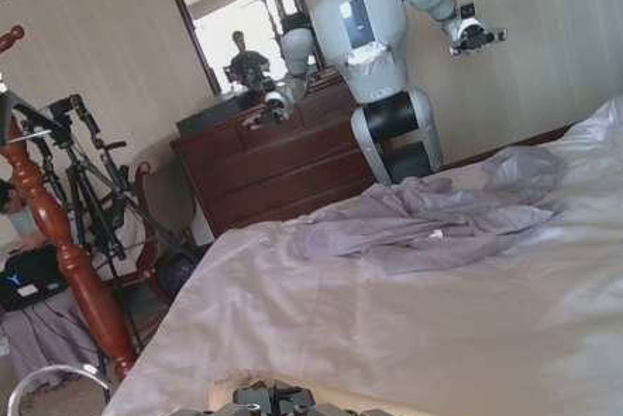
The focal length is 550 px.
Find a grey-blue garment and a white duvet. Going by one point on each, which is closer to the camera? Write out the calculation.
Grey-blue garment: at (415, 224), depth ≈ 118.8 cm
White duvet: at (556, 344), depth ≈ 70.4 cm
Comparison: 70.4 < 118.8
Answer: white duvet
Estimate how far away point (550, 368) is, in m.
0.67
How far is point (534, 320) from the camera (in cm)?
77.3
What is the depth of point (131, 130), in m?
3.73
